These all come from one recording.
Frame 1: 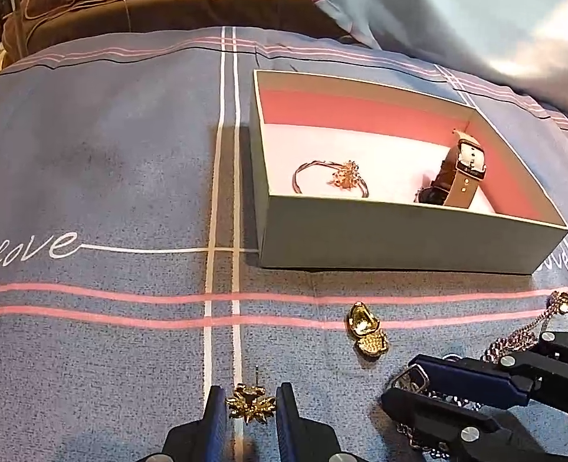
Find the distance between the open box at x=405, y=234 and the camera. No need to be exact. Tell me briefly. About 7 inches.
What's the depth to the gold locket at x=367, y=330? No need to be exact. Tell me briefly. The depth is 7 inches.
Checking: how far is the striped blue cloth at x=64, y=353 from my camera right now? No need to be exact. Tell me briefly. That's 5 inches.
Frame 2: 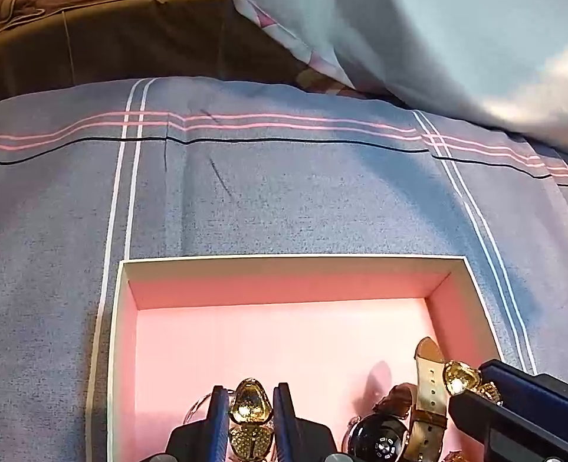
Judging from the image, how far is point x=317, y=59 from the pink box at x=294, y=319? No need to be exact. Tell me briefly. About 15 inches, straight-line.
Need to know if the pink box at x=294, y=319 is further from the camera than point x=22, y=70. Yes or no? no
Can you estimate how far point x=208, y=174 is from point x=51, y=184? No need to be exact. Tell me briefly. Roughly 5 inches in a straight line.
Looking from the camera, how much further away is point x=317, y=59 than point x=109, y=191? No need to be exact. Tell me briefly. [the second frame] 8 inches more distance.
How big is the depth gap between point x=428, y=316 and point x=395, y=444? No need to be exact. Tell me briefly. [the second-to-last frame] It's 2 inches deeper.
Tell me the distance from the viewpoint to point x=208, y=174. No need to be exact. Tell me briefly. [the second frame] Estimated at 11 inches.
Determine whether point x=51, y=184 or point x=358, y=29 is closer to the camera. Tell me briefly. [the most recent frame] Pretty sure it's point x=51, y=184.
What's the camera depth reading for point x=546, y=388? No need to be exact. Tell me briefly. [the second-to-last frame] Roughly 4 inches.
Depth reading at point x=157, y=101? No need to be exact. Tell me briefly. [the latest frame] Depth: 12 inches.
